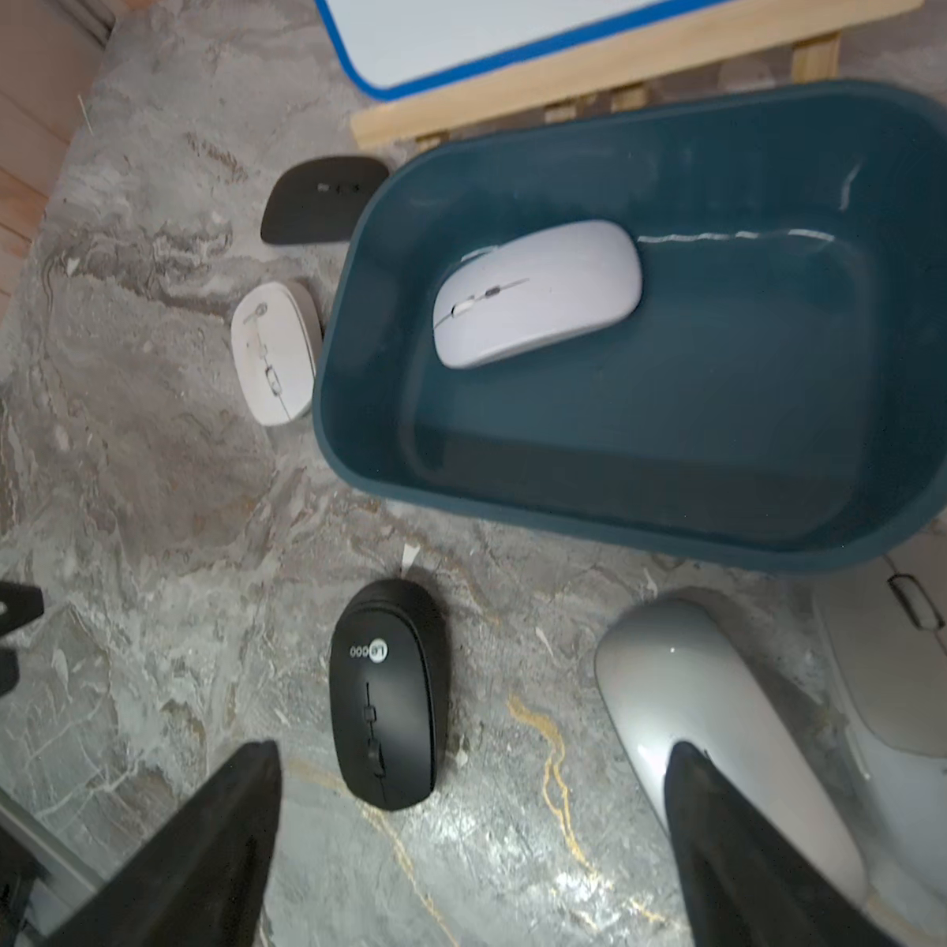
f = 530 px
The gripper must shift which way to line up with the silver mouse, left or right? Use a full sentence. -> To center on the silver mouse, the arm must translate right.
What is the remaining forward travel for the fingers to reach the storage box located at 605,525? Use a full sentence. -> Projected onto the approach axis, the distance from the fingertips to the storage box comes to 96 millimetres.
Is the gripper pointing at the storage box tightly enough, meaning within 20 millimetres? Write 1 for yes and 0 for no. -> 0
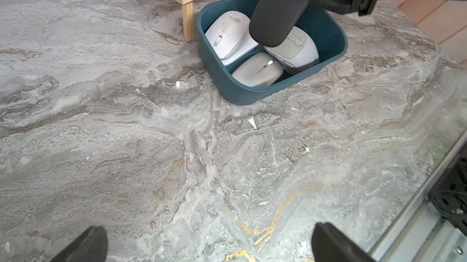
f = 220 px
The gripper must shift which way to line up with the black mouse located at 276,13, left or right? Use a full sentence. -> To center on the black mouse located at 276,13, the arm must translate right.
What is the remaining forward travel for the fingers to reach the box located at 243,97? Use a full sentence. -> Projected onto the approach axis, the distance from the fingertips to the box located at 243,97 comes to 225 millimetres.
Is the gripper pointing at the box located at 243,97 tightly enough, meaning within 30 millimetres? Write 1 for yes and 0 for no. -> 0
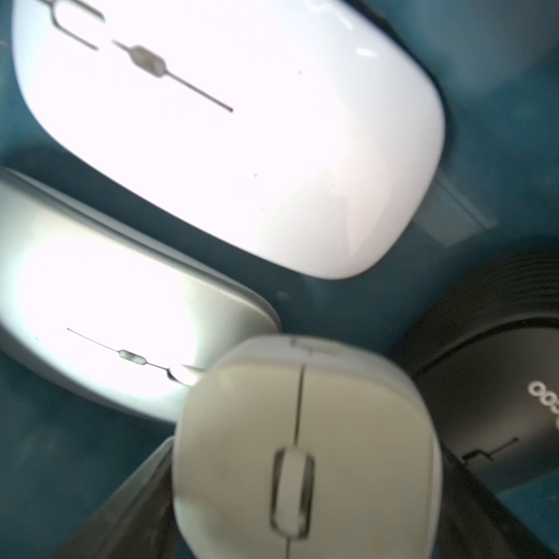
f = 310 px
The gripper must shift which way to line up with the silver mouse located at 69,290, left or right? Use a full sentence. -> To center on the silver mouse located at 69,290, the arm must translate left.
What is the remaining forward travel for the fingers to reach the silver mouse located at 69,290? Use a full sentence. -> Projected onto the approach axis, the distance from the fingertips to the silver mouse located at 69,290 comes to 15 millimetres.
